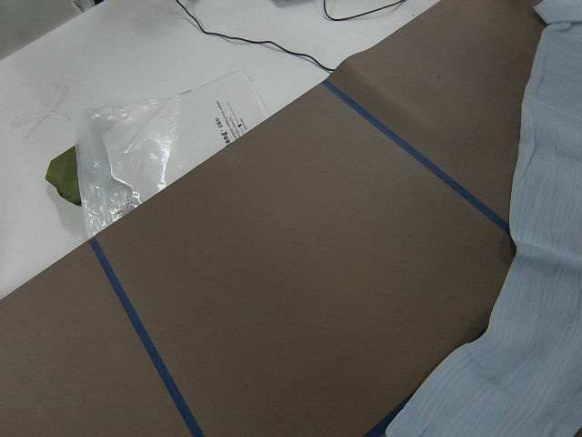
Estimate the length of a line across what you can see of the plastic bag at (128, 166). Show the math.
Real span ≈ 14.2 cm
Endpoints: (78, 171), (166, 164)
Span in the image = √((166 − 78)² + (171 − 164)²) = 88 px
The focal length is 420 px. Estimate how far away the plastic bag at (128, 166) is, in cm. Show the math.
Depth = focal length × real span ÷ span in the image = 420 × 14.2 ÷ 88 = 67.8 cm
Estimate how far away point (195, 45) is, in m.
0.888
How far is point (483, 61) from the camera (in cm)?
60.6
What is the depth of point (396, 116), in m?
0.582
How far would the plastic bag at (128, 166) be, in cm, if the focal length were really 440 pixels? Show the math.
Depth = focal length × real span ÷ span in the image = 440 × 14.2 ÷ 88 = 71.0 cm
